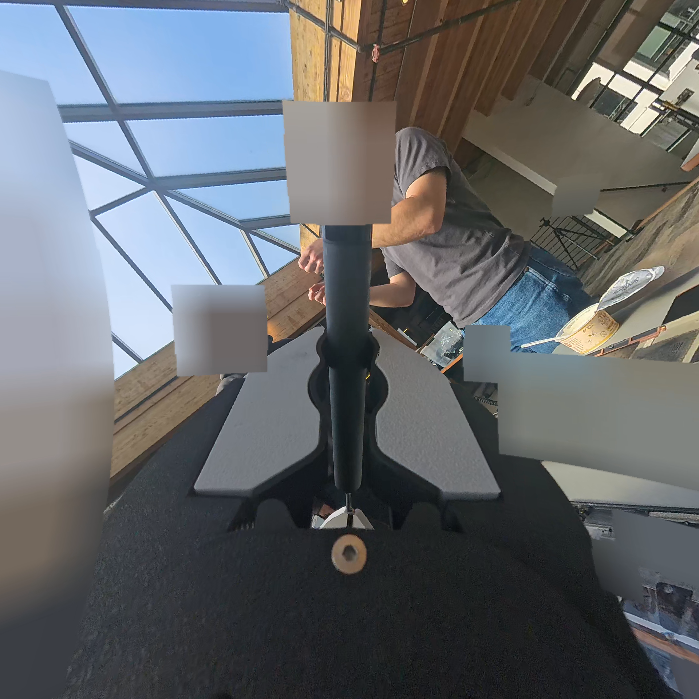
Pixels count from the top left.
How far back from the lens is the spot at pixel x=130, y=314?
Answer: Looks like 422.7 cm.
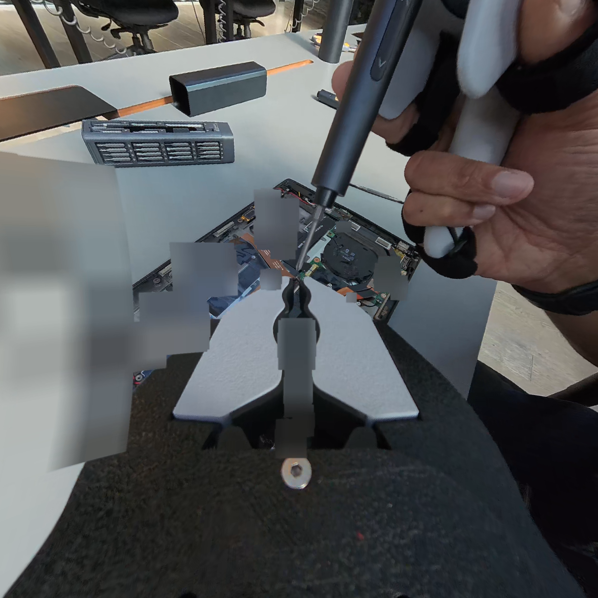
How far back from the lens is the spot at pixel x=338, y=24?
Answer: Looks like 61.9 cm.
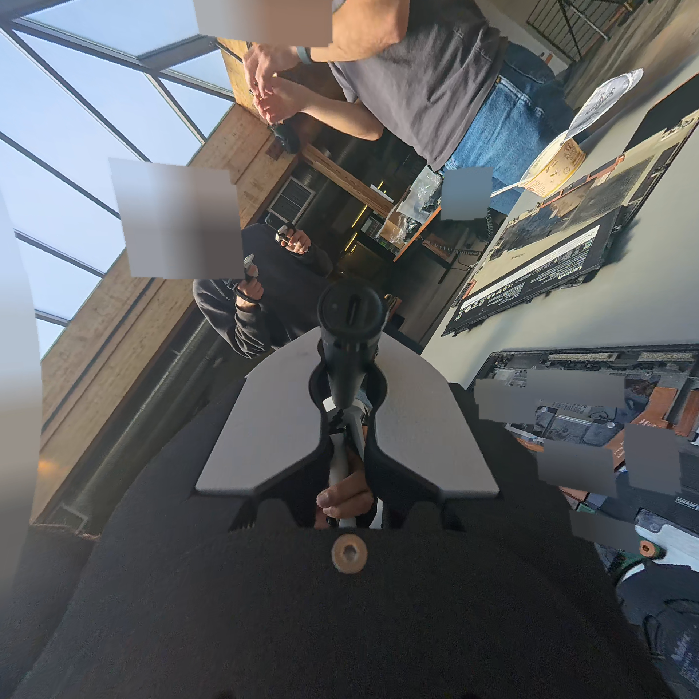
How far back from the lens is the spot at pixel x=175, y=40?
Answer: Looks like 356.2 cm.
